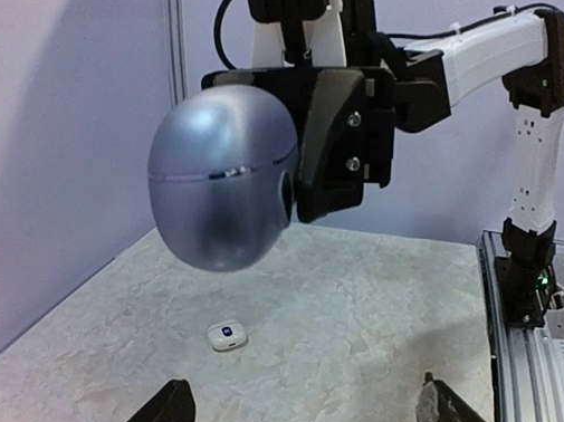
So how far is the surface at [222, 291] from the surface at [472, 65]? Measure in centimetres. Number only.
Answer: 50.9
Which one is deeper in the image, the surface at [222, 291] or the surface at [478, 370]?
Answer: surface at [222, 291]
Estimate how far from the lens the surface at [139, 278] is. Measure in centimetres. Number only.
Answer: 67.2
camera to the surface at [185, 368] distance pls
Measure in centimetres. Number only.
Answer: 47.6
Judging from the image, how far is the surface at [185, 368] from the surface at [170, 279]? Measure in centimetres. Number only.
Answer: 22.3
